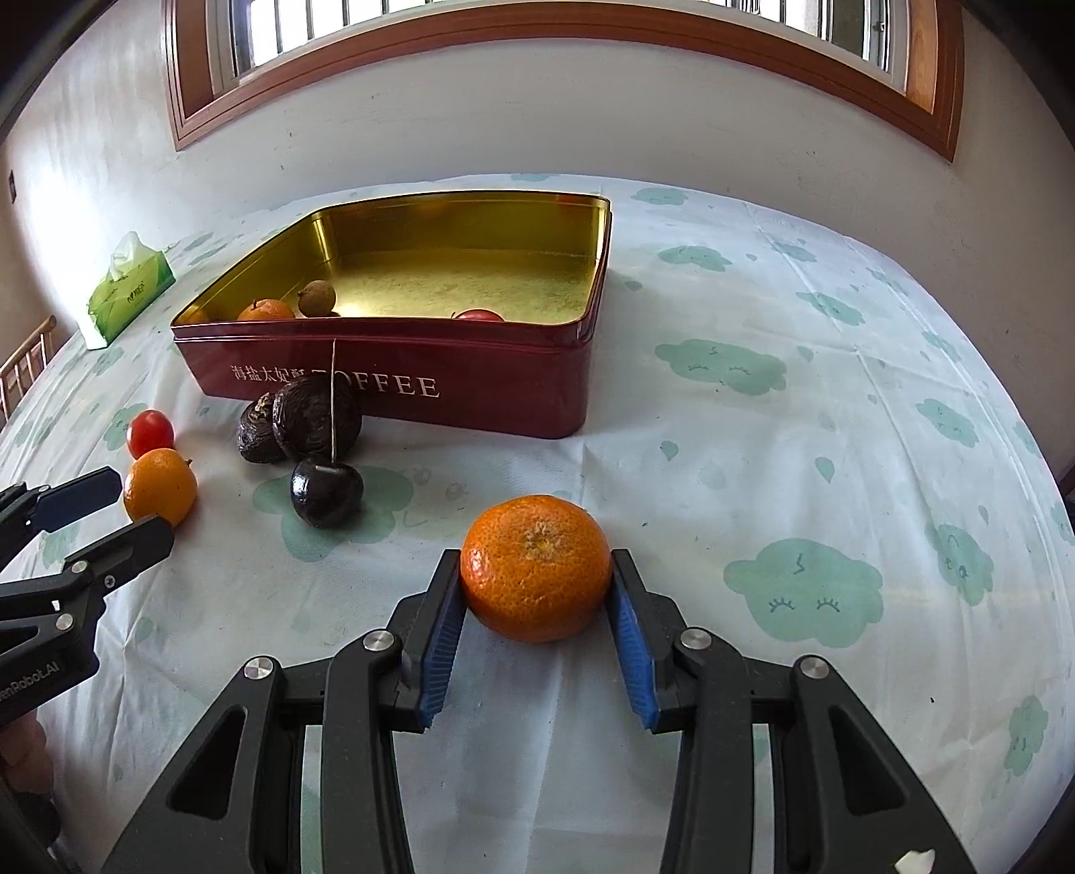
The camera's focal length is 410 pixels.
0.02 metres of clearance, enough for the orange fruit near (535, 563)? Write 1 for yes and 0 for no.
0

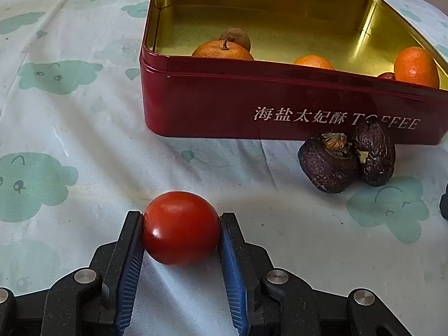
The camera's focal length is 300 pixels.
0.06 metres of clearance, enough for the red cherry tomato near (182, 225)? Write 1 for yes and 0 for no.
1

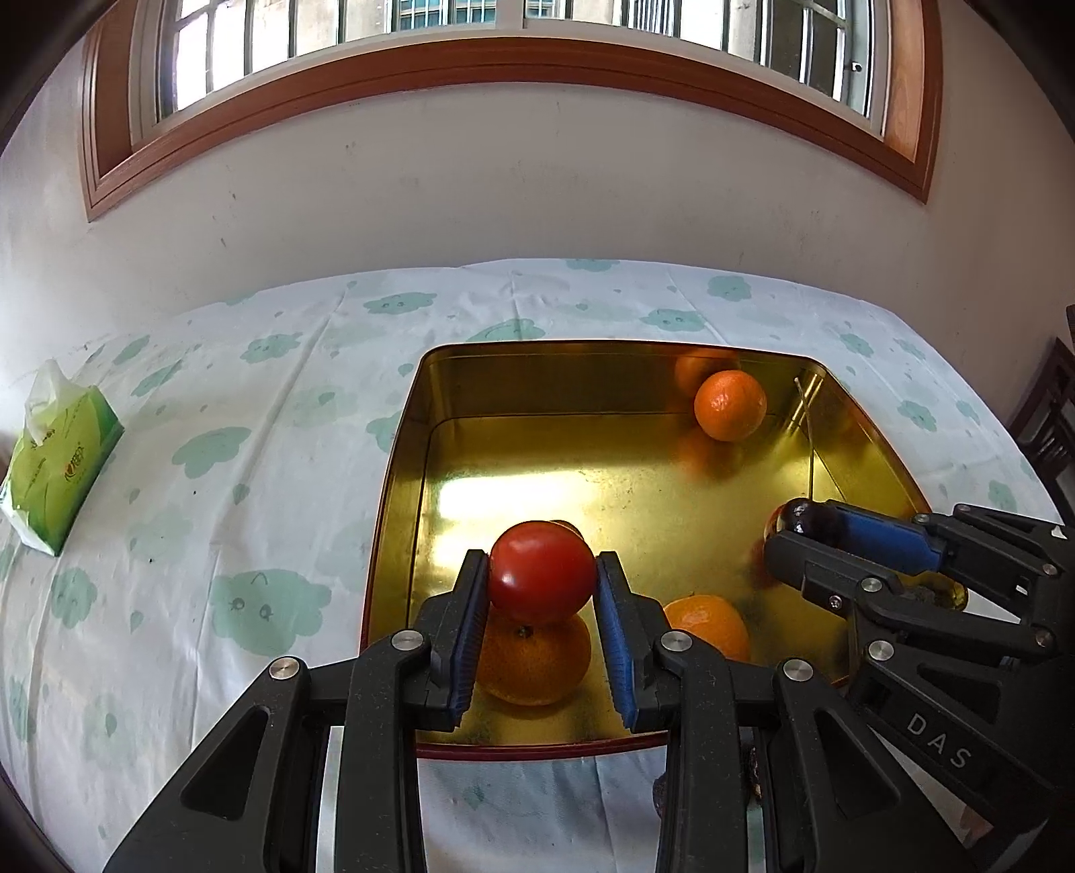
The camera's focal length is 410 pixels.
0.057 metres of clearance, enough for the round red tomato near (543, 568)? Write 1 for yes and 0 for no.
1

